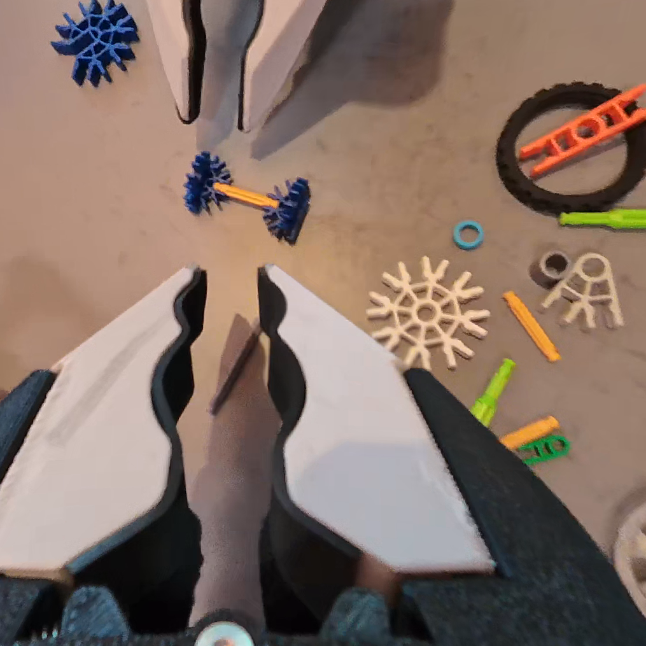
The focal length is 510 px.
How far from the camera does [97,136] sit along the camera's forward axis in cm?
20.0

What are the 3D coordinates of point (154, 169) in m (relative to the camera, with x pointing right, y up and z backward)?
(-0.069, 0.062, -0.196)

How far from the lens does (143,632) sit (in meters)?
0.16

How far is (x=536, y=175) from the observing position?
190 mm

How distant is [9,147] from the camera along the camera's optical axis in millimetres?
201

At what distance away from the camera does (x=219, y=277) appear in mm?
188

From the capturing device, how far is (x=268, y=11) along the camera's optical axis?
154 mm

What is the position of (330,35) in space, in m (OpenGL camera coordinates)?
(0.000, 0.112, -0.203)

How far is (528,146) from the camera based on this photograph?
185 mm

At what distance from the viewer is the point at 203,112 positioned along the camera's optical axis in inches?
7.86

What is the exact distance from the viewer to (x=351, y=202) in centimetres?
19.1
